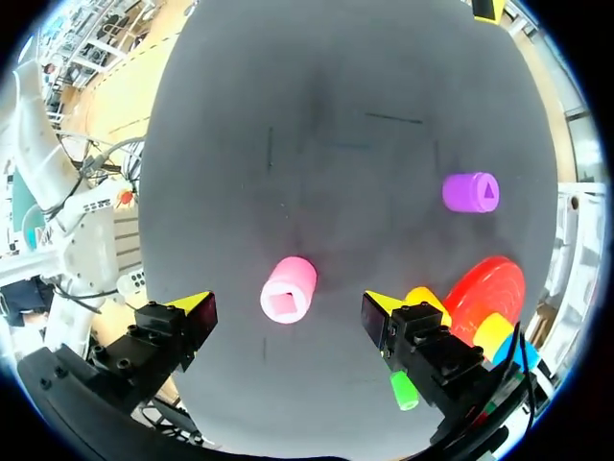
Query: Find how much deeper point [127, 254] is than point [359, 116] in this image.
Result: 0.167 meters
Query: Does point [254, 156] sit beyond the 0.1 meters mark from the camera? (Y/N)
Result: Y
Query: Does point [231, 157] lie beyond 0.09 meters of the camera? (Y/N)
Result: Y
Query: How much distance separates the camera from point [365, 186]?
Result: 0.165 meters
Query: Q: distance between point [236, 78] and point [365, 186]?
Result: 0.176 meters
